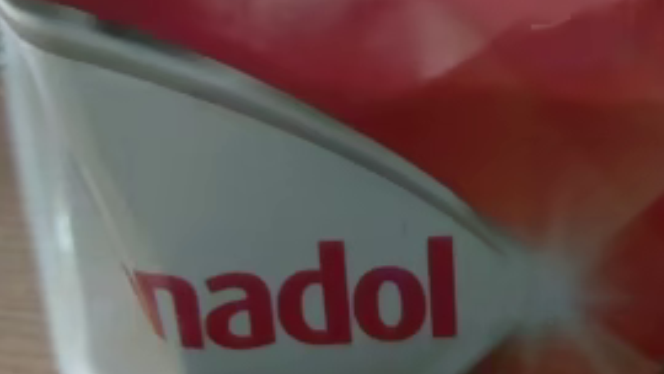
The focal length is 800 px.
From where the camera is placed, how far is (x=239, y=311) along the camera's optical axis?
6.9 centimetres

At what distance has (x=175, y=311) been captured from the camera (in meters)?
0.070

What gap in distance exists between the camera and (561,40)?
0.188ft

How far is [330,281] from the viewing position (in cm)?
6.7

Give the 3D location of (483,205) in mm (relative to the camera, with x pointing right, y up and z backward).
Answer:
(12, -1, -63)

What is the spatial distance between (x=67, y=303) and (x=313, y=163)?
0.816 ft

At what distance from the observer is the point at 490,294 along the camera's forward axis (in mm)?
67

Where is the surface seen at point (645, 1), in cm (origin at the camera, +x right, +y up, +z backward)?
(2.3, 1.4, -5.6)

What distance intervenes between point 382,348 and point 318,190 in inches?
0.61

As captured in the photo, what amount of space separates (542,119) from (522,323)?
0.061 ft

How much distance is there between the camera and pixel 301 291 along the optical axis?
0.068 meters

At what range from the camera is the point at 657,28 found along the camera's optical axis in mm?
57

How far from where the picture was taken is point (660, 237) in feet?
0.209

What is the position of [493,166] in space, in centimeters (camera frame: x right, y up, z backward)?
(1.3, 0.2, -6.2)

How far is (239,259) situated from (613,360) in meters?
0.033

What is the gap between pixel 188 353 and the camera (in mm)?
71

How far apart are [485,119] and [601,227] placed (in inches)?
0.54
